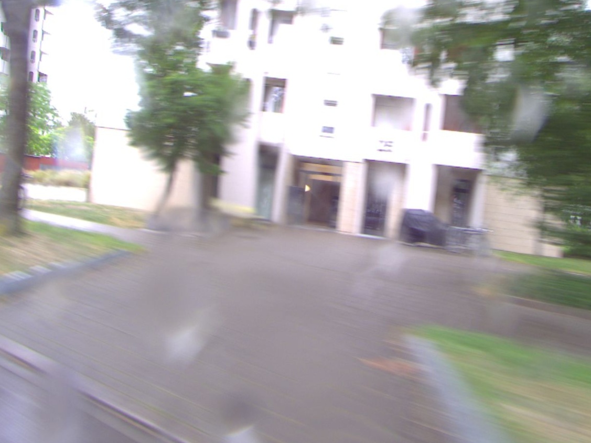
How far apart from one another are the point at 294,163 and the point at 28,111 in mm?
15532

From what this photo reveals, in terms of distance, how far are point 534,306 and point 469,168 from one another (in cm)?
1252

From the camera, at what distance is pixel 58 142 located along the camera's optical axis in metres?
50.3

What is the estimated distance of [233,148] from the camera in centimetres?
2039

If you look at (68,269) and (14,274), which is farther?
(68,269)

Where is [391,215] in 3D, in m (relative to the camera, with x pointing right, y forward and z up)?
(4.15, 21.87, 0.27)

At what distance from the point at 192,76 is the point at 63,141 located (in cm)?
3857

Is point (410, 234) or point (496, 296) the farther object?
point (410, 234)

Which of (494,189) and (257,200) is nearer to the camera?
(494,189)

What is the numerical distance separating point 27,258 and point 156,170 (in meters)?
9.93

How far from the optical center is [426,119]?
849 inches

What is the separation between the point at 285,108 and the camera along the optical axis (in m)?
21.4

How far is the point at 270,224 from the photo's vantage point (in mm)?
21190

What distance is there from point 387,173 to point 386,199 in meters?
4.49

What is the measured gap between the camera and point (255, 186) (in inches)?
904

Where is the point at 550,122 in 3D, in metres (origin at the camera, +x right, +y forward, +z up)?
(4.23, 8.15, 1.59)

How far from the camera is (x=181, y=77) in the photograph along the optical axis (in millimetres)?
15349

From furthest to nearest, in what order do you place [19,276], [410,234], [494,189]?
[494,189]
[410,234]
[19,276]

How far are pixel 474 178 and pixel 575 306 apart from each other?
13791mm

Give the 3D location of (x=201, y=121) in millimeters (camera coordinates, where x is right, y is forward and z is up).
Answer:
(-2737, 15687, 2837)

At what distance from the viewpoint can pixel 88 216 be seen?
16612 mm

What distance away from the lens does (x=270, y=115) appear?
21.0 meters

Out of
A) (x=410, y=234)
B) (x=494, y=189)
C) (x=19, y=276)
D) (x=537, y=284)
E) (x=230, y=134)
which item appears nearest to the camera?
(x=19, y=276)
